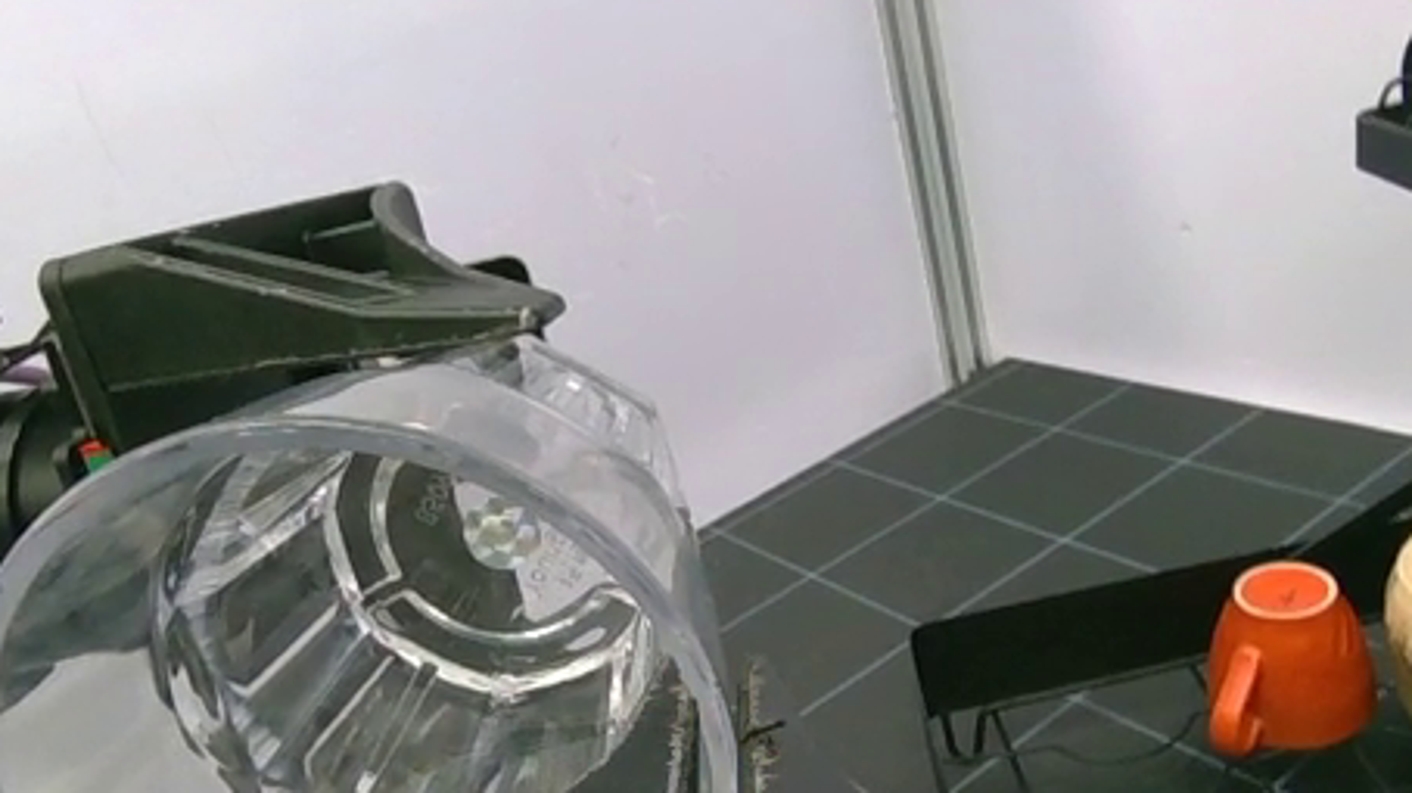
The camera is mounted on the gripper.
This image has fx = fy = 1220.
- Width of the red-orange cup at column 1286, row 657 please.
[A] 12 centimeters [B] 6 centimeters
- [B] 6 centimeters
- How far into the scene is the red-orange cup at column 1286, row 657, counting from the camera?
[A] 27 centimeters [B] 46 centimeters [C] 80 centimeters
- [B] 46 centimeters
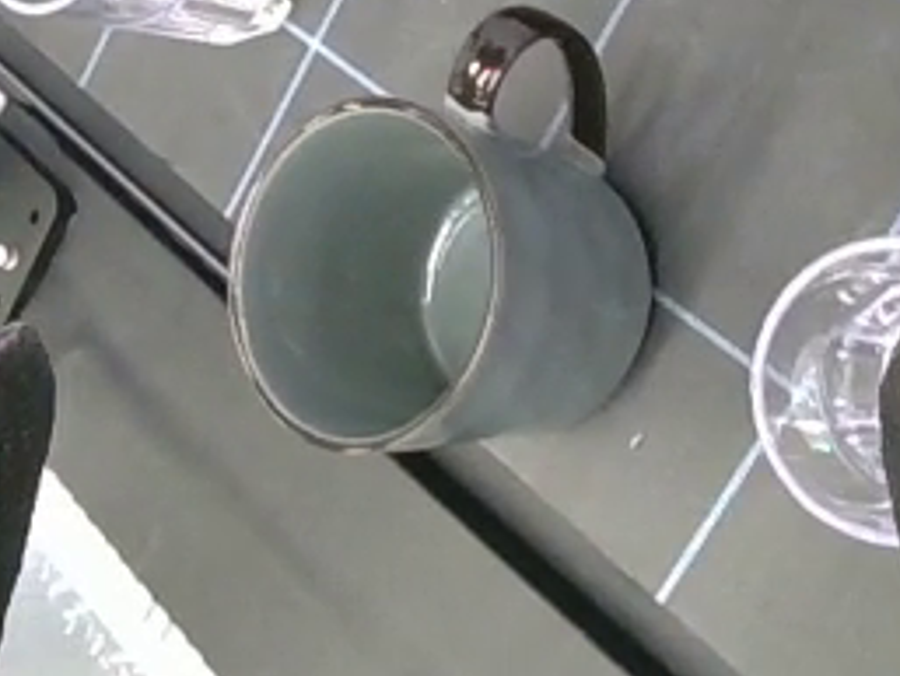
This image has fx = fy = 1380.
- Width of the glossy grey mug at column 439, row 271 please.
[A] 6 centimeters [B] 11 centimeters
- [B] 11 centimeters
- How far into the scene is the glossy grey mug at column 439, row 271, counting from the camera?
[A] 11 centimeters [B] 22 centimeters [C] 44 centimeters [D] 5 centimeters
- [C] 44 centimeters
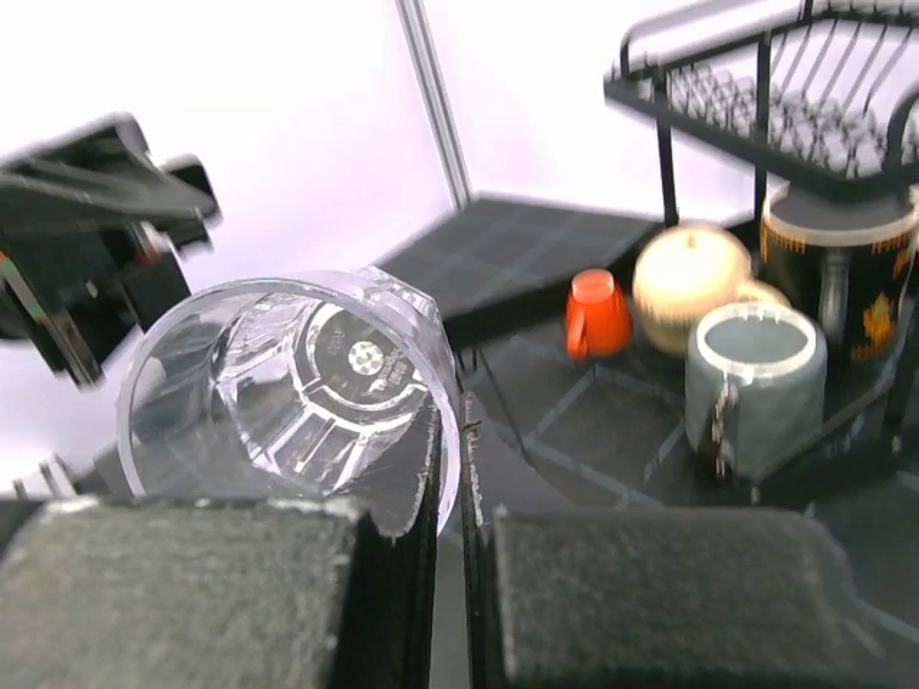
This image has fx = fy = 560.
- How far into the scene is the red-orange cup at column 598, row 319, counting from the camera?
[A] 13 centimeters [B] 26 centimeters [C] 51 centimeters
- [C] 51 centimeters
